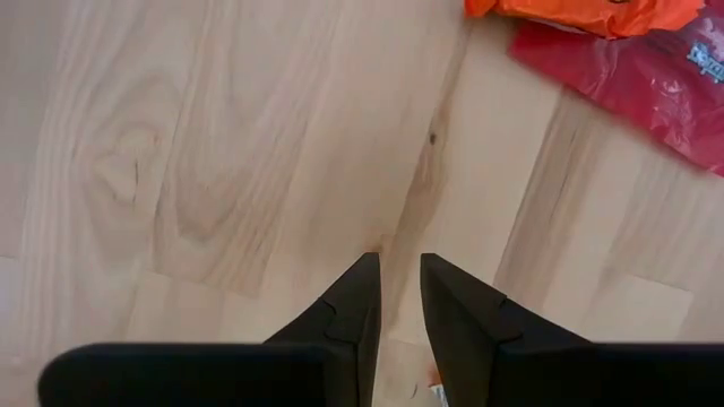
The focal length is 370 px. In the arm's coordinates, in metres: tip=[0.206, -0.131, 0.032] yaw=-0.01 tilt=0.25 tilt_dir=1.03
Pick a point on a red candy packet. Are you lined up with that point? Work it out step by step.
Red candy packet: at (649, 75)
Where the gripper would land: (377, 240)
Offset right in the picture ≈ 0.105 m
Offset up in the picture ≈ 0.065 m
Picture right, in the arm's axes = (cos(yaw), sin(yaw)) = (cos(-0.01), sin(-0.01)) = (1.000, -0.010)
Picture up, in the arm's axes = (-sin(yaw), cos(yaw)) = (0.010, 1.000)
Move = offset right × picture right + offset up × picture up = 0.105 × (1.000, -0.010) + 0.065 × (0.010, 1.000) = (0.106, 0.064) m
New position = tip + move = (0.206, -0.131) + (0.106, 0.064) = (0.312, -0.067) m
Distance to move = √(0.106² + 0.064²) = 0.124 m
Lined up (within 0.02 m)? 0.124 ≥ 0.02, so no
